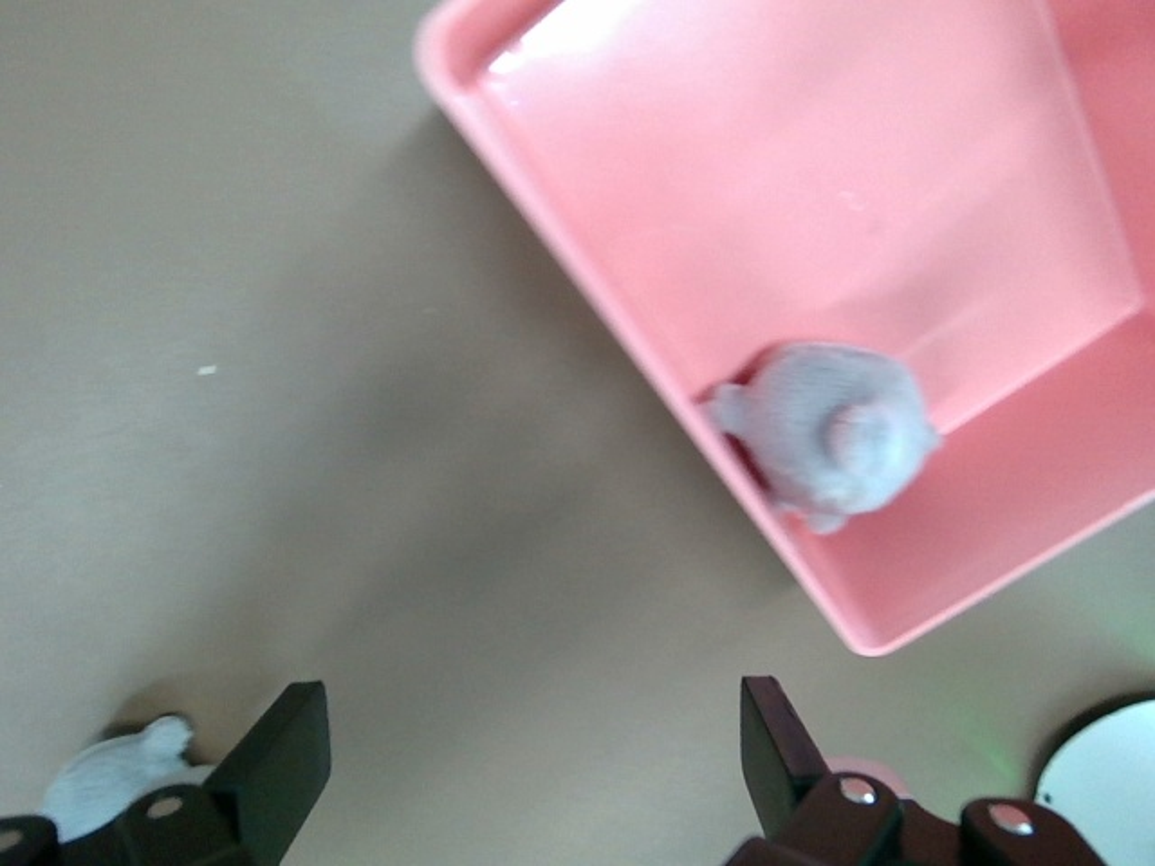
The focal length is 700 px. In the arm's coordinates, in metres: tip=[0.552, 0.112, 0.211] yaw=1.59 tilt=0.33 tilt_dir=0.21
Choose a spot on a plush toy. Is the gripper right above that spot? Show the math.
Plush toy: at (832, 423)
Where the gripper would land: (529, 377)
Offset right in the picture: about 0.134 m
Offset up in the picture: about -0.004 m
Picture right, in the arm's axes = (cos(yaw), sin(yaw)) = (cos(1.59), sin(1.59)) = (-0.019, 1.000)
Picture up, in the arm's axes = (-sin(yaw), cos(yaw)) = (-1.000, -0.019)
Move = offset right * picture right + offset up * picture up = 0.134 * (-0.019, 1.000) + (-0.004) * (-1.000, -0.019) = (0.001, 0.134) m
New position = tip + move = (0.552, 0.112) + (0.001, 0.134) = (0.553, 0.246) m
Length of the move = sqrt(0.001^2 + 0.134^2) = 0.134 m
Lined up (within 0.02 m)? 0.134 >= 0.02, so no
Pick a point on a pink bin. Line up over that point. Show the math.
Pink bin: at (908, 179)
Where the gripper would land: (529, 377)
Offset right in the picture: about 0.185 m
Offset up in the picture: about 0.094 m
Picture right, in the arm's axes = (cos(yaw), sin(yaw)) = (cos(1.59), sin(1.59)) = (-0.019, 1.000)
Picture up, in the arm's axes = (-sin(yaw), cos(yaw)) = (-1.000, -0.019)
Move = offset right * picture right + offset up * picture up = 0.185 * (-0.019, 1.000) + 0.094 * (-1.000, -0.019) = (-0.098, 0.183) m
New position = tip + move = (0.552, 0.112) + (-0.098, 0.183) = (0.454, 0.295) m
Length of the move = sqrt((-0.098)^2 + 0.183^2) = 0.208 m
Lined up before moving (within 0.02 m)? 0.208 >= 0.02, so no
